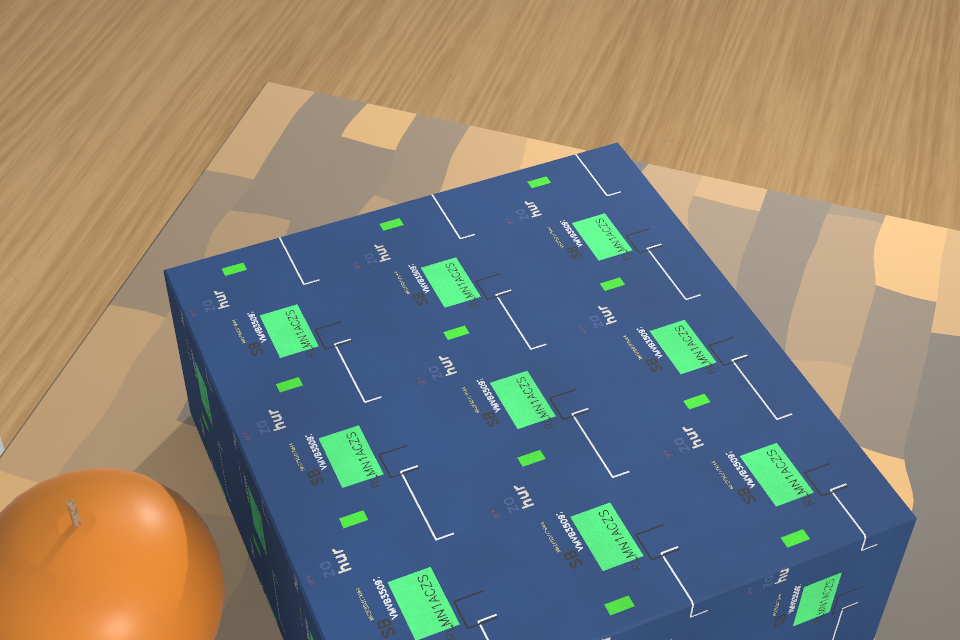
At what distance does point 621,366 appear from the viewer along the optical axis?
1.634 feet

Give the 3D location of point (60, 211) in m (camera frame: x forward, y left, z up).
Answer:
(1.762, 0.486, 0.126)

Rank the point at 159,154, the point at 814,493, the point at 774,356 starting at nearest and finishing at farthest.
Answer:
the point at 814,493, the point at 774,356, the point at 159,154

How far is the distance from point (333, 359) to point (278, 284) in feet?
0.134

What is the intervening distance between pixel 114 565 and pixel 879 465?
0.934 ft

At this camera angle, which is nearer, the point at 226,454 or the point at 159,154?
the point at 226,454

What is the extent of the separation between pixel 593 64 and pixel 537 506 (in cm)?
156.9

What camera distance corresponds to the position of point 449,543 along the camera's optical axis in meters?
0.448

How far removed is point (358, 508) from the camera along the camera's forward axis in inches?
17.96

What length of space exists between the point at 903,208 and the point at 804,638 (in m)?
1.378

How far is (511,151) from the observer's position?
69.6 centimetres

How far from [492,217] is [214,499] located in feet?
0.473

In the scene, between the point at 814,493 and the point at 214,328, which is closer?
the point at 814,493

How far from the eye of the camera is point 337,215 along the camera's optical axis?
2.178ft

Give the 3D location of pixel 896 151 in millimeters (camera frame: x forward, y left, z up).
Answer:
(1854, -508, 206)

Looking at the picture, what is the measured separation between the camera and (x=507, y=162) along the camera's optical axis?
2.265 ft

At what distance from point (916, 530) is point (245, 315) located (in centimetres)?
25.1

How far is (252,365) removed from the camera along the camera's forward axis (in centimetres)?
49.6

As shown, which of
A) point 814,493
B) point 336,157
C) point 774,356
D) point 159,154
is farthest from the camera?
point 159,154

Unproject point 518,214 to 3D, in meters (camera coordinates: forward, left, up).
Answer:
(0.550, -0.014, 0.038)

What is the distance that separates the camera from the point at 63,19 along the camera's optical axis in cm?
203.0

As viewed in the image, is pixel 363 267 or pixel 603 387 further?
pixel 363 267

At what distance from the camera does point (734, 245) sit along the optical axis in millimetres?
653
